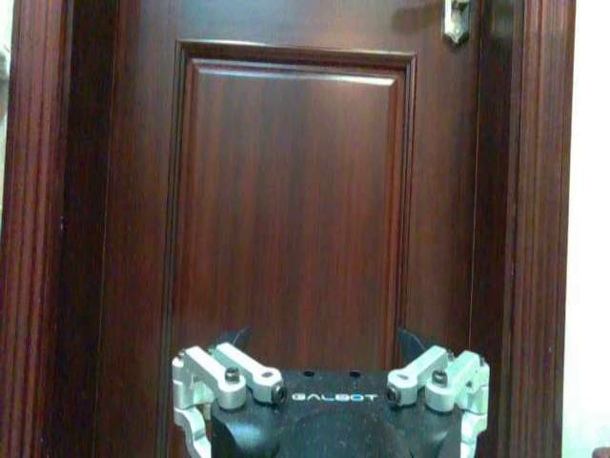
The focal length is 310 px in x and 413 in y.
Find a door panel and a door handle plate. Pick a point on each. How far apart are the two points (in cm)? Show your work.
Door panel: at (285, 200), depth ≈ 55.7 cm
Door handle plate: at (456, 22), depth ≈ 55.3 cm
Gap across the image ≈ 39.3 cm
Depth gap = 55.7 - 55.3 = 0.4 cm
Straight-line distance = √(gap across the image² + depth gap²) = √(39.3² + 0.4²) = 39.3 cm
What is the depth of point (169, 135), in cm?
55.9
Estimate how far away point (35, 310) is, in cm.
43.7
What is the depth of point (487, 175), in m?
0.514
